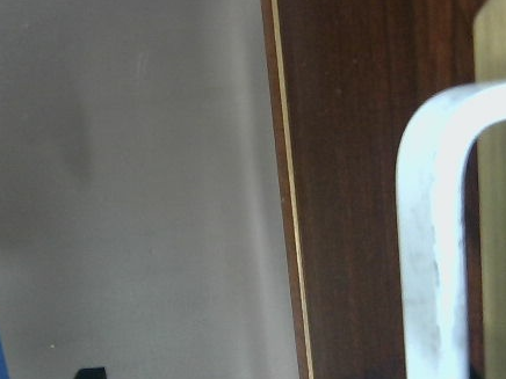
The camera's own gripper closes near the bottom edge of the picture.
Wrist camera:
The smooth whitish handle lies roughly 89 mm from the fingertips.
